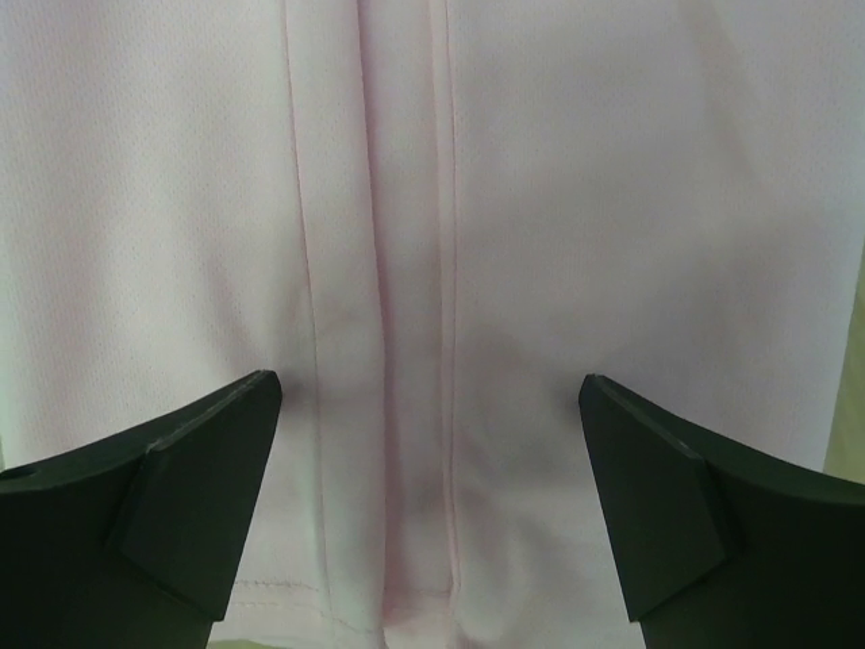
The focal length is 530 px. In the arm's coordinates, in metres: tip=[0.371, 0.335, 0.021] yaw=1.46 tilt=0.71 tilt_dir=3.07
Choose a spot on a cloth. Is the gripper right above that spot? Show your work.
Cloth: at (434, 210)
Spot straight below the gripper: (425, 385)
Gap right in the picture ≈ 0.003 m
Gap up in the picture ≈ 0.049 m
Picture right, in the arm's axes = (cos(yaw), sin(yaw)) = (cos(1.46), sin(1.46)) = (0.111, 0.994)
Picture up, in the arm's axes = (-sin(yaw), cos(yaw)) = (-0.994, 0.111)
Move = gap right × picture right + gap up × picture up = 0.003 × (0.111, 0.994) + 0.049 × (-0.994, 0.111) = (-0.048, 0.008) m
Goal = tip + move = (0.371, 0.335) + (-0.048, 0.008) = (0.323, 0.343) m
Distance to move = √((-0.048)² + 0.008²) = 0.049 m
Lined up (within 0.02 m)? 0.049 ≥ 0.02, so no
